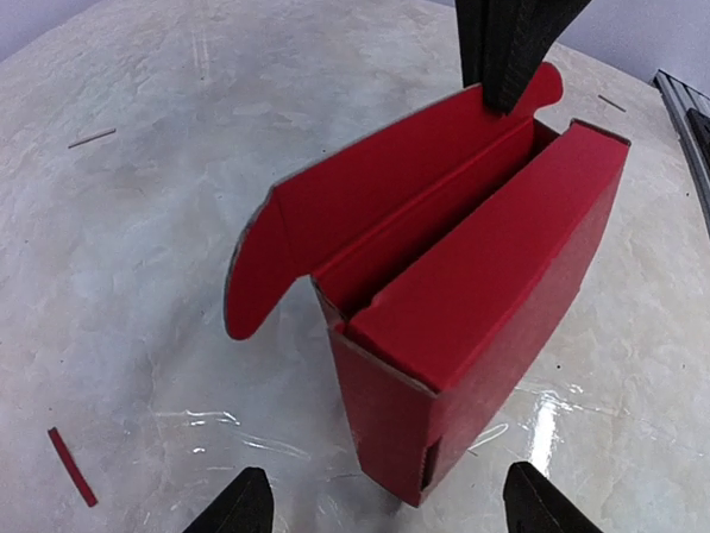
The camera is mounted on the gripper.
At what distance from the camera does the strip at (64, 455) appear?
A) 119 mm B) 261 mm
=> A) 119 mm
State the up/down offset of the box at (437, 331) from the gripper's pointing line in the gripper frame.
A) 44 mm up B) 44 mm down
=> A) 44 mm up
The strip at (64, 455) — left of the gripper or not?
A) Yes B) No
=> A) Yes
